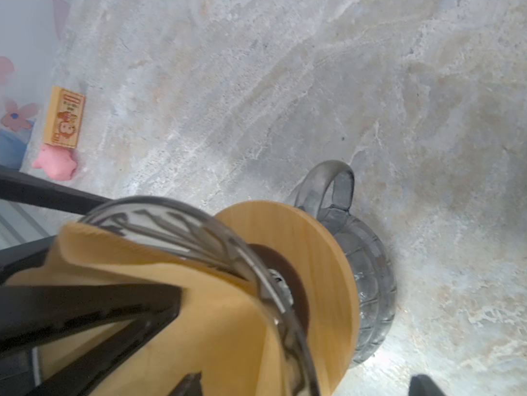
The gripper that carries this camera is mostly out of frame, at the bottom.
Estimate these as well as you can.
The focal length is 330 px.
**Estimate the distance between the fingertips and the pink toy. Answer in inches. Answer in JSON.**
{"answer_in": 16.0}

**In the approach direction, what's the distance between the fingertips and the wooden block in inches? Answer in JSON.**
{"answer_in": 12.4}

**Looking at the image, how far left or right of the fingertips is the wooden block in inches? Answer in JSON. Positive means right.**
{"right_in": -10.7}

